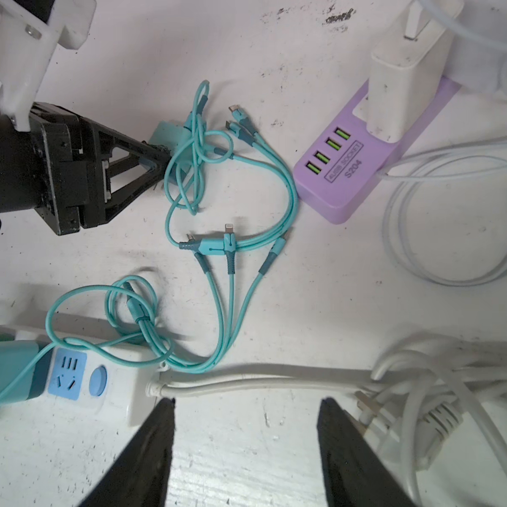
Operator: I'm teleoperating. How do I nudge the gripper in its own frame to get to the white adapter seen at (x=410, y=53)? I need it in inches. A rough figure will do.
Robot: The TCP reaches the white adapter seen at (x=410, y=53) after a tool-frame translation of 3 in to the right, 4 in up and 4 in forward.
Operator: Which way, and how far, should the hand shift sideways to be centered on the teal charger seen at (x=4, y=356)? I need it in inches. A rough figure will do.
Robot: Should be 7 in to the left.
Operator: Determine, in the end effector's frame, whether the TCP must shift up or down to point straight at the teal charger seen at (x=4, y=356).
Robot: To aim directly at the teal charger seen at (x=4, y=356), the end effector must shift, in its own frame, down.
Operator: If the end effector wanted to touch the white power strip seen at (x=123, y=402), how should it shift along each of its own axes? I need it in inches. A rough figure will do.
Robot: Measured from the fingertips in gripper coordinates, the white power strip seen at (x=123, y=402) lies 4 in to the left, 4 in down and 3 in forward.
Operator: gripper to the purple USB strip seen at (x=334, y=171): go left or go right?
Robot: It's right for the purple USB strip seen at (x=334, y=171).
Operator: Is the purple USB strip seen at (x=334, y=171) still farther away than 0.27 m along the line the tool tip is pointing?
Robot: no
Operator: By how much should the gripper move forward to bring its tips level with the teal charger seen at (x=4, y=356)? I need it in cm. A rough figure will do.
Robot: 9 cm from the fingertips.
